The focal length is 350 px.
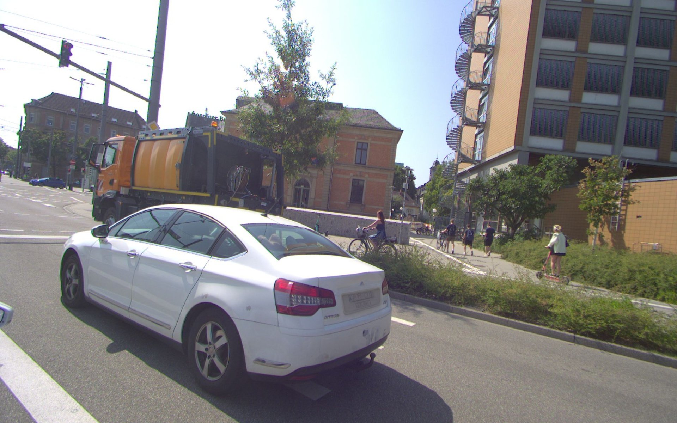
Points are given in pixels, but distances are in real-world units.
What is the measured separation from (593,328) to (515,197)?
18.6m

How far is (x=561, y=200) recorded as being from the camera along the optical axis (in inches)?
1031

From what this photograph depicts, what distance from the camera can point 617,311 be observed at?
590cm

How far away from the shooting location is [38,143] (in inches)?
2618

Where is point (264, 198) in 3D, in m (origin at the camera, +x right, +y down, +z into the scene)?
(-1.91, -0.54, 8.77)

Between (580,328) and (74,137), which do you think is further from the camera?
(74,137)

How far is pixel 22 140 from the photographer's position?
65.9 metres

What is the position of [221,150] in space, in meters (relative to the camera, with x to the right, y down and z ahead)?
(-2.92, -1.67, 8.57)

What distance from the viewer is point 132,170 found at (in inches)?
389

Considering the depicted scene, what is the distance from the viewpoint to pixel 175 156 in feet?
26.4

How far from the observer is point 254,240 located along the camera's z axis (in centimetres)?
299

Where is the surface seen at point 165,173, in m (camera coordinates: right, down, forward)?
(-4.16, -1.09, 8.30)

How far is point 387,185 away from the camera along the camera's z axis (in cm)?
3888

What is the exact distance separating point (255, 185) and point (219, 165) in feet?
4.12

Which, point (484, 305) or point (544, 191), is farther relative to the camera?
point (544, 191)

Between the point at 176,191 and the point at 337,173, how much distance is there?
3190 centimetres

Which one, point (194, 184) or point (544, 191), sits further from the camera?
point (544, 191)

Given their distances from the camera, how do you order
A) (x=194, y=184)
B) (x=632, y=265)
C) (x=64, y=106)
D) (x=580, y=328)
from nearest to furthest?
1. (x=580, y=328)
2. (x=194, y=184)
3. (x=632, y=265)
4. (x=64, y=106)

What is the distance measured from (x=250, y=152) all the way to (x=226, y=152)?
689mm

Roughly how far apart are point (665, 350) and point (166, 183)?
398 inches

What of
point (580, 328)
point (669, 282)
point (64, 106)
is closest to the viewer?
point (580, 328)

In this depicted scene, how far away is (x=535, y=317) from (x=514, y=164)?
1953 centimetres

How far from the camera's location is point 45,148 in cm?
6884
